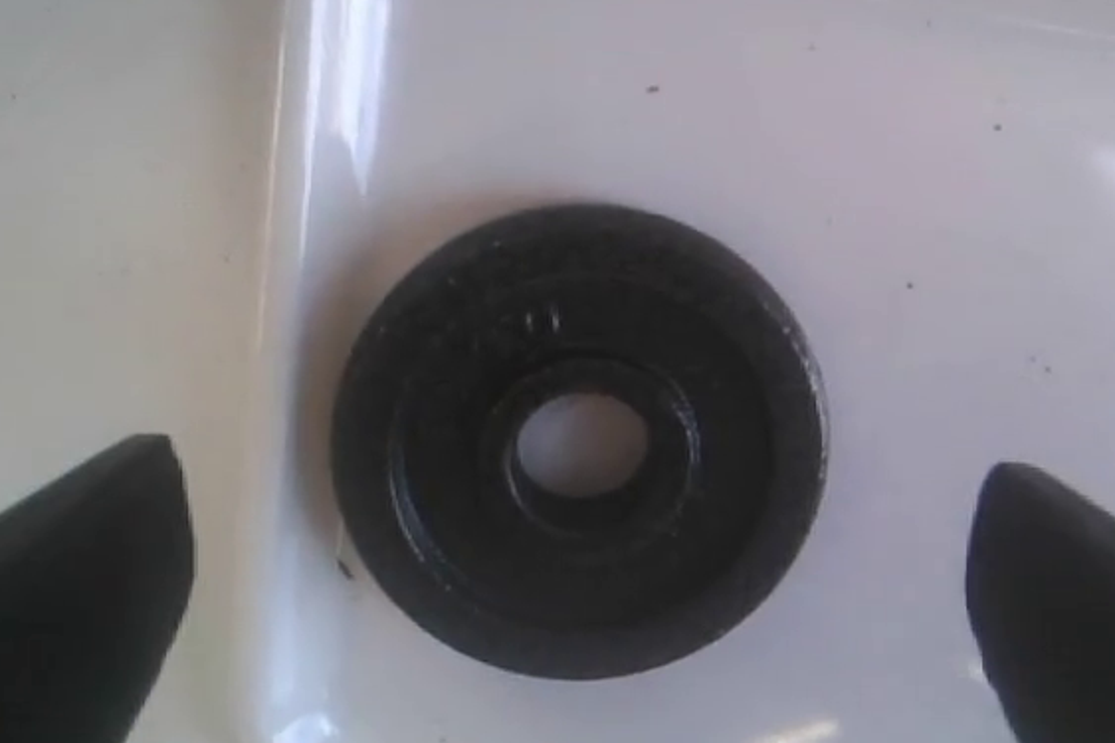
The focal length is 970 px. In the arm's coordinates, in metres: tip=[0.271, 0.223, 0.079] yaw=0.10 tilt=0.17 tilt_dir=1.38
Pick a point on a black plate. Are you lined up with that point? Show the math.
Black plate: pixel (583, 444)
Going straight down, the gripper lands at: (573, 409)
Error right in the image ≈ 0.002 m
Error up in the image ≈ -0.007 m
Image right, in the arm's axes = (cos(yaw), sin(yaw)) = (cos(0.10), sin(0.10)) = (0.995, 0.100)
Image up, in the arm's axes = (-sin(yaw), cos(yaw)) = (-0.100, 0.995)
Move = error right · image right + error up · image up = 0.002 · (0.995, 0.100) + (-0.007) · (-0.100, 0.995) = (0.003, -0.007) m
New position = tip + move = (0.271, 0.223) + (0.003, -0.007) = (0.274, 0.216) m
Length of the move = √(0.003² + (-0.007)²) = 0.008 m
Lined up (within 0.02 m)? 0.008 < 0.02, so yes
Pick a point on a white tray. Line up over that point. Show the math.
White tray: pixel (961, 135)
Going straight down, the gripper lands at: (573, 409)
Error right in the image ≈ 0.072 m
Error up in the image ≈ 0.053 m
Image right, in the arm's axes = (cos(yaw), sin(yaw)) = (cos(0.10), sin(0.10)) = (0.995, 0.100)
Image up, in the arm's axes = (-sin(yaw), cos(yaw)) = (-0.100, 0.995)
Move = error right · image right + error up · image up = 0.072 · (0.995, 0.100) + 0.053 · (-0.100, 0.995) = (0.066, 0.060) m
New position = tip + move = (0.271, 0.223) + (0.066, 0.060) = (0.337, 0.283) m
Length of the move = √(0.066² + 0.060²) = 0.089 m
Already lined up (within 0.02 m)? 0.089 ≥ 0.02, so no
